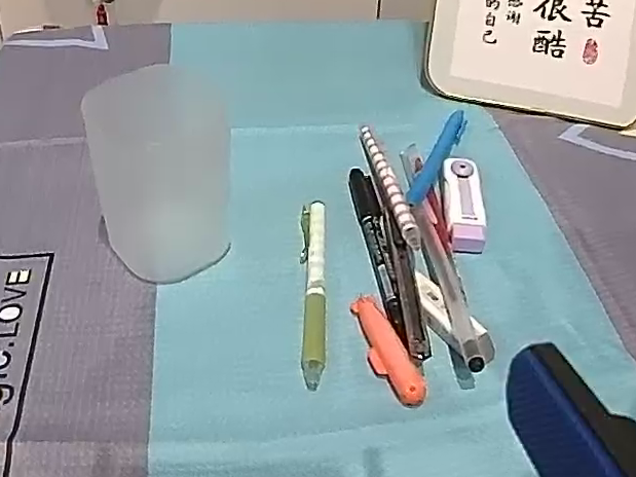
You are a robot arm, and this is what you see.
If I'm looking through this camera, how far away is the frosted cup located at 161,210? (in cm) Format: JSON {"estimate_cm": 30.9}
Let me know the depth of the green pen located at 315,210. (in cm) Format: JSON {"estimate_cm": 37.3}
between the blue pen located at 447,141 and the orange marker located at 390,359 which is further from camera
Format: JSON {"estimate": "blue pen"}
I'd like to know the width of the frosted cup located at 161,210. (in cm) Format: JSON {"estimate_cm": 6.9}
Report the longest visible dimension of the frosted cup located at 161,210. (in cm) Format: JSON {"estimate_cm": 11.5}
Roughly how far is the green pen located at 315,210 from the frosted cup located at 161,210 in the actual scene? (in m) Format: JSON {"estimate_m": 0.105}
